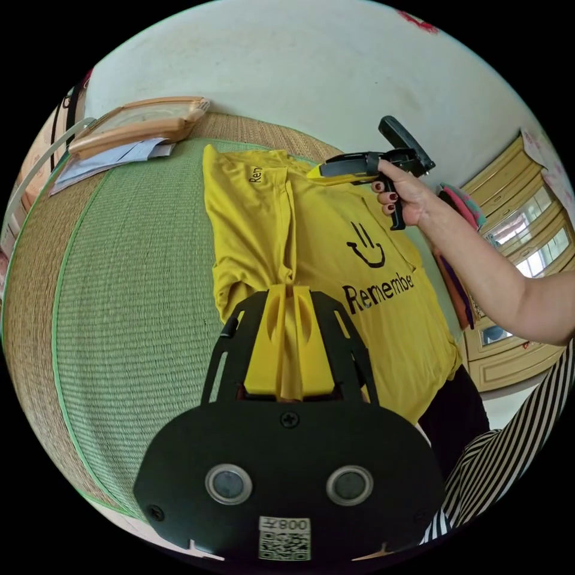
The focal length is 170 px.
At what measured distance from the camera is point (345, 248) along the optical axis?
0.255 meters

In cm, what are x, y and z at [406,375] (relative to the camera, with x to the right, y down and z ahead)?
(18.7, 13.2, 20.9)

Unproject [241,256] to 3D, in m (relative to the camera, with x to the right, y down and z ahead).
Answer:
(-0.048, -0.035, 0.160)

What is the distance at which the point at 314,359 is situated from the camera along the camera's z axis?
2.84 inches

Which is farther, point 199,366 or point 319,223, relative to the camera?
point 319,223

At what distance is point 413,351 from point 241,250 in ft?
1.018

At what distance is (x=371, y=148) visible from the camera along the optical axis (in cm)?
51.7

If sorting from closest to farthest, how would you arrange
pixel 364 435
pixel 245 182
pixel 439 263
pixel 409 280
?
pixel 364 435 → pixel 245 182 → pixel 409 280 → pixel 439 263

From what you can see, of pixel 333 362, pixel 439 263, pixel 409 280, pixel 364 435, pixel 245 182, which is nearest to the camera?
pixel 364 435

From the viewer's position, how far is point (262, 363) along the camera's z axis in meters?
0.070

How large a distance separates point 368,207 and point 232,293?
15.74 inches

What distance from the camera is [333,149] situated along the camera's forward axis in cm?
48.2

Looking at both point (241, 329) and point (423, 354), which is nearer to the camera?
point (241, 329)

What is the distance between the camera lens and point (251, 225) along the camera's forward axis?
0.611 feet

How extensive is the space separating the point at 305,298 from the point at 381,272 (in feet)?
0.749

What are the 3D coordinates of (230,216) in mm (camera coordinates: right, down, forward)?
(-68, -86, 175)

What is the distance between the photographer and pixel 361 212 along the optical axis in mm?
342

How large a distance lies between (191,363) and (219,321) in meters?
0.046

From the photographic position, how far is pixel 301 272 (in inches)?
7.90

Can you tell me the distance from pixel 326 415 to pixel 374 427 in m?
0.018

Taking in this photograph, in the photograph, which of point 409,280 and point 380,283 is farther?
point 409,280

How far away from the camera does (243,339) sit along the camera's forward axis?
0.080 m

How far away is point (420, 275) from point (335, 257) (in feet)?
0.976
